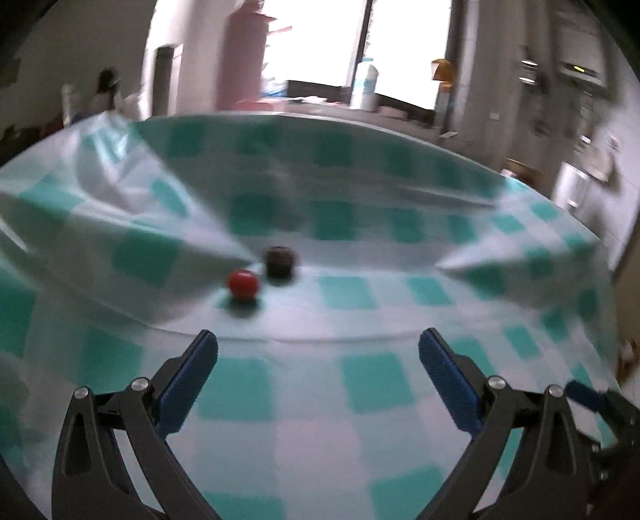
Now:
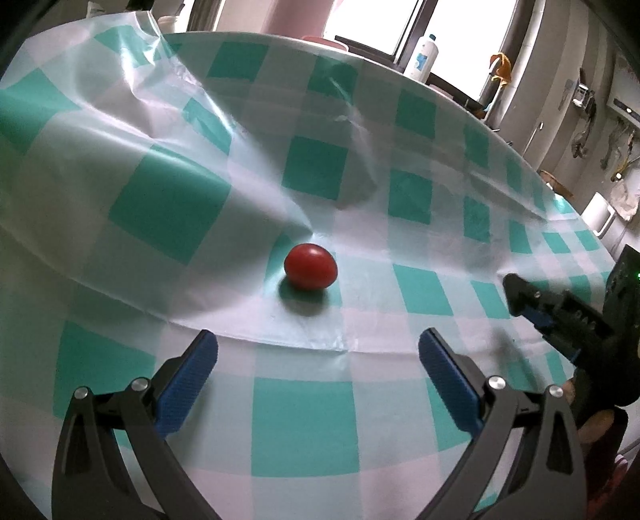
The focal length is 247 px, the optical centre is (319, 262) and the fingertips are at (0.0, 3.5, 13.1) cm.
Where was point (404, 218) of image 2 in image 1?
[329, 239]
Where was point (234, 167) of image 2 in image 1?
[188, 226]
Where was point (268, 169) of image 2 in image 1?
[214, 222]
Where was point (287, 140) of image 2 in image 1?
[228, 197]
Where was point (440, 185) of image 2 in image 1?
[364, 204]
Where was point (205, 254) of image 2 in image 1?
[173, 282]
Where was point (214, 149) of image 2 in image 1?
[174, 215]
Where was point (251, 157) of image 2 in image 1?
[201, 216]
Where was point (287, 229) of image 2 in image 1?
[227, 262]
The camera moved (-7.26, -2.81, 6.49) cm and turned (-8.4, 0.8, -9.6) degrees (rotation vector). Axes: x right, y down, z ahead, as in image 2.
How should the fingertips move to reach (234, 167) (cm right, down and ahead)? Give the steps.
Same point in image 1: (188, 226)
Lens distortion: too large to triangulate
Estimated depth ~ 17.5 cm
Right of the camera ~ -6.7 cm
Down from the camera ~ -7.5 cm
From the fingertips = (right, down, depth) - fingertips = (-6.7, -7.5, 17.5) - (0.0, 3.5, 13.1) = (-6.7, -11.0, 4.4) cm
Between the fingers? no
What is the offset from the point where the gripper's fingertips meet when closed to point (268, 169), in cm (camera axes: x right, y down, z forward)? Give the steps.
Same point in image 1: (214, 222)
Lens distortion: too large to triangulate
Estimated depth ~ 21.6 cm
Right of the camera ~ -4.7 cm
Down from the camera ~ -8.7 cm
From the fingertips = (right, down, depth) - fingertips = (-4.7, -8.7, 21.6) - (0.0, 3.5, 13.1) = (-4.7, -12.2, 8.5) cm
Between the fingers? no
